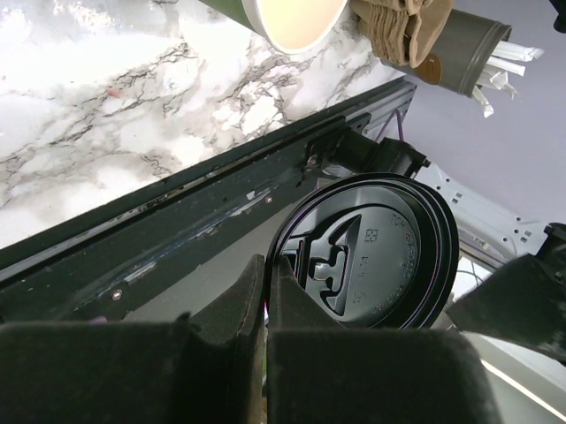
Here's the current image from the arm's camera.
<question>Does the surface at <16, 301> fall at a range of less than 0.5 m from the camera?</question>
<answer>yes</answer>
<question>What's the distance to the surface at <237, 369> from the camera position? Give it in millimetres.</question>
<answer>about 53 mm</answer>
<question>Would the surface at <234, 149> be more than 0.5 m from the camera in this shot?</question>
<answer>no</answer>
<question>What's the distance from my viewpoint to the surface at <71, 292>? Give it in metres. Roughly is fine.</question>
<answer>about 0.31 m</answer>
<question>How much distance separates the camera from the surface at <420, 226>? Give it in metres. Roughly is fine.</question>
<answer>about 0.16 m</answer>
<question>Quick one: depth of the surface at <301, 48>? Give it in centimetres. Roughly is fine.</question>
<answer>about 21 cm</answer>
